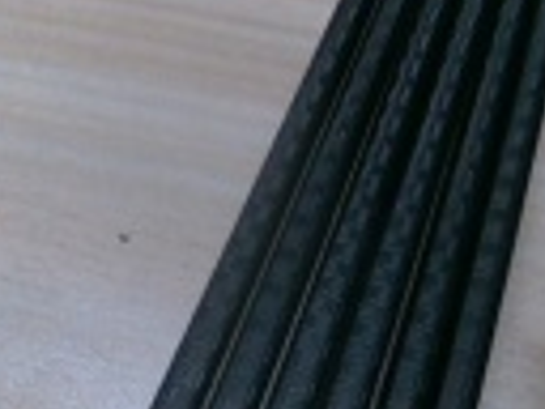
I want to know how far the spot at 138,296 is from the camera.
The camera is 109 mm from the spot at 138,296.
In this picture, how far from the camera is the spot at 108,321?
Roughly 107 mm.
Estimate depth: the spot at 232,398.
Around 101 mm.
